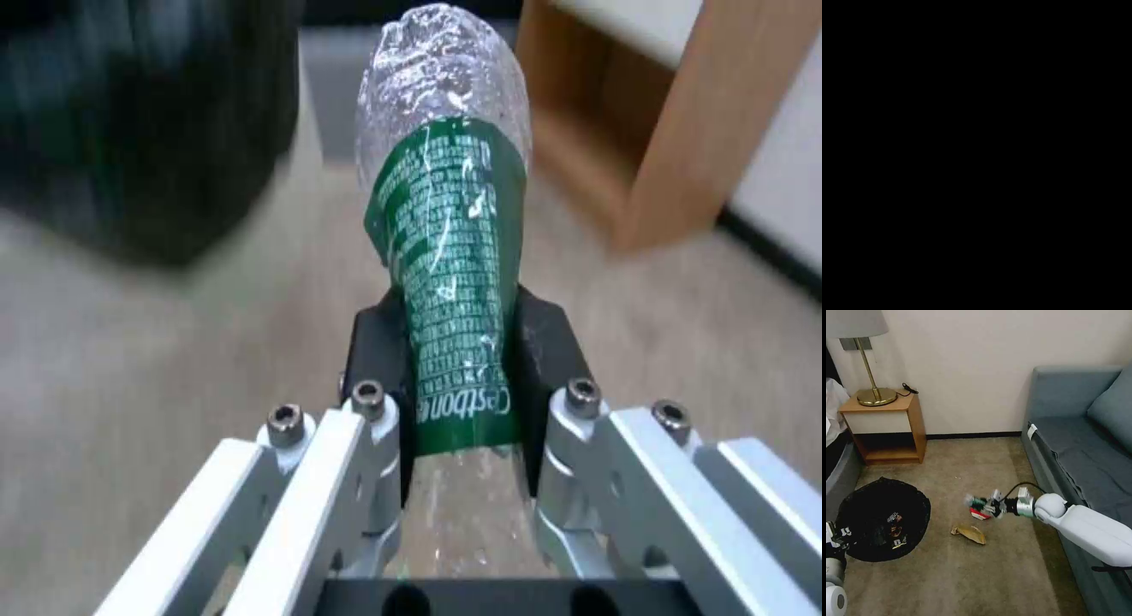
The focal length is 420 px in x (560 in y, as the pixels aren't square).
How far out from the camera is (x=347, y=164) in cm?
88.1

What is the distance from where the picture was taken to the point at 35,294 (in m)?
0.599

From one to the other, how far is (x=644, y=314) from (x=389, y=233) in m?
0.746

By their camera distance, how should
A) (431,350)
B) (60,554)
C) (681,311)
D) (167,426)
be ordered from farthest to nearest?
(681,311)
(167,426)
(60,554)
(431,350)

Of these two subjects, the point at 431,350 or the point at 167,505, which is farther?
the point at 167,505

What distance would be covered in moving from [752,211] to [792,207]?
0.064 m

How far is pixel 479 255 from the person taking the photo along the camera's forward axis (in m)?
0.111

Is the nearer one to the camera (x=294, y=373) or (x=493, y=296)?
(x=493, y=296)

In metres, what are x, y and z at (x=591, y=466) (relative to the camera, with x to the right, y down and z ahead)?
(0.035, 0.023, 0.081)

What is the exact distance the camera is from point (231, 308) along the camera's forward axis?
0.640m

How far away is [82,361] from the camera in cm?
54.2

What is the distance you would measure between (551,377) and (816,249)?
3.199ft

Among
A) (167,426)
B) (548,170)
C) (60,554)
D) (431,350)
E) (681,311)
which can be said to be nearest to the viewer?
(431,350)

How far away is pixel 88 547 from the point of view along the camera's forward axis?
0.415 metres

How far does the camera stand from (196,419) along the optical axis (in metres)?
0.520

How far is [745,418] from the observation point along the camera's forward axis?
619 mm

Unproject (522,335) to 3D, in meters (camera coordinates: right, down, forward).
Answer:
(0.028, 0.005, 0.105)

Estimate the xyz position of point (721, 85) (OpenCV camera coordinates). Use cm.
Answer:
(51.2, -27.4, 68.3)

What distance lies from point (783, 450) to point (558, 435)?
72.2 centimetres

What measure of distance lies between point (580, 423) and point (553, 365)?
14 millimetres

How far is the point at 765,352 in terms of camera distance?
714mm

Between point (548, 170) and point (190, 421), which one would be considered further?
point (548, 170)

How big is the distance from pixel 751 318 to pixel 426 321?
35.90 inches
